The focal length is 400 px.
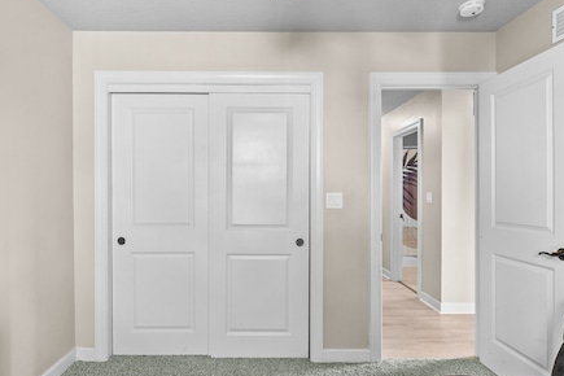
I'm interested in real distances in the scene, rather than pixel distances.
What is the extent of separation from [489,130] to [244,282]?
80.7 inches

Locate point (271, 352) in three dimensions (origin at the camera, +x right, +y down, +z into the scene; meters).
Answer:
(-0.08, 1.23, 2.98)

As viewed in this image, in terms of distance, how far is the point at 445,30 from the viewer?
9.75 feet

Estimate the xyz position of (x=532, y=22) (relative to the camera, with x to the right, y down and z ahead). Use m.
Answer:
(1.58, -1.05, 2.62)

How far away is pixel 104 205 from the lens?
9.57 ft

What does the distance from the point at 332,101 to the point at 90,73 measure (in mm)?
1796

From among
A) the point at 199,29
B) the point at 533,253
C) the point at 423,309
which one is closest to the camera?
the point at 533,253

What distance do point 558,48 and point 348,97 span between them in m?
1.26

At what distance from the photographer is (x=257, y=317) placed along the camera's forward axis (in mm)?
3005

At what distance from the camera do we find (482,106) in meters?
2.92

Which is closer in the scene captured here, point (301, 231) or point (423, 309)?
point (301, 231)

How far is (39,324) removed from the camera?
2429mm

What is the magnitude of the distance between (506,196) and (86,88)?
300cm

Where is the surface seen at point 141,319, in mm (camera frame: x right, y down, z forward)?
(-1068, 1002, 2995)

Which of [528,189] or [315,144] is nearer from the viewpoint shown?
[528,189]

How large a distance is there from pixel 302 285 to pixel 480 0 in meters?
2.21

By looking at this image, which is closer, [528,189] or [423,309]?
[528,189]

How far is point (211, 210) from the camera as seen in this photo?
118 inches

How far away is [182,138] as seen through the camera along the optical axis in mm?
3002

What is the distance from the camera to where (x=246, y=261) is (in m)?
3.01

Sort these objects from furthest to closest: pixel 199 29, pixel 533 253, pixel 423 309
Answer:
pixel 423 309 → pixel 199 29 → pixel 533 253

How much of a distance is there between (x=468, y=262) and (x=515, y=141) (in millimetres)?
2140

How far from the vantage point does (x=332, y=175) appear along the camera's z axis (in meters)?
2.98
